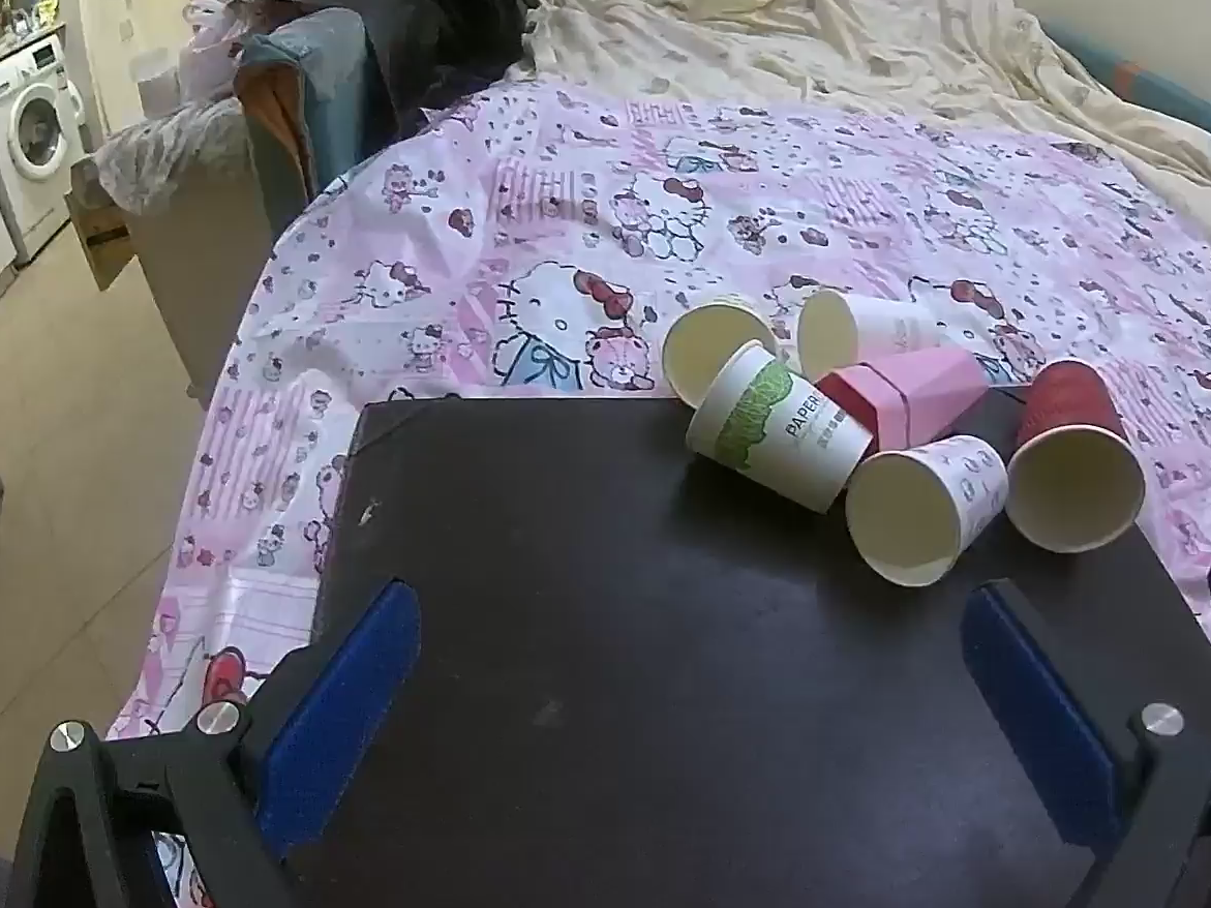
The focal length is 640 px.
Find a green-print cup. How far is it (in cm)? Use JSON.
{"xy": [767, 423], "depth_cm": 31.8}
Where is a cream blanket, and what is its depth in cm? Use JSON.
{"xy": [917, 36], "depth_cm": 127.5}
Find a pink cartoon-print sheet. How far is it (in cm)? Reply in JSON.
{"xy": [526, 246], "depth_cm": 51.6}
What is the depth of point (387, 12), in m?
0.599
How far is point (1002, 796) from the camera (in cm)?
22.3
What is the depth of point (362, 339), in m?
0.388
